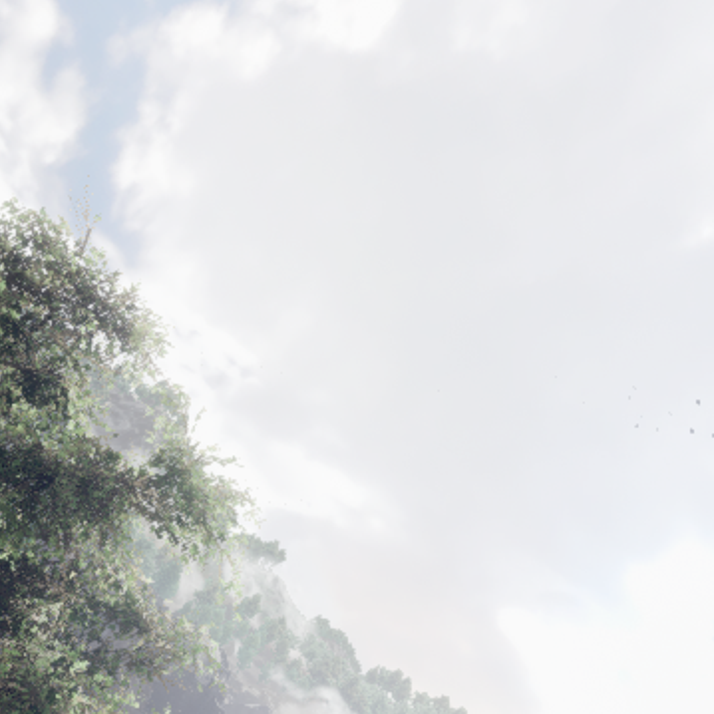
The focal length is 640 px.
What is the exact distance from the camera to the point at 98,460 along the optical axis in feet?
16.1

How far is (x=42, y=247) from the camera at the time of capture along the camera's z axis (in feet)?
17.1

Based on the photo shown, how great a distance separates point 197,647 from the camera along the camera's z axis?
5.70 meters

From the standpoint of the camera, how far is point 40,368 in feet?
17.6
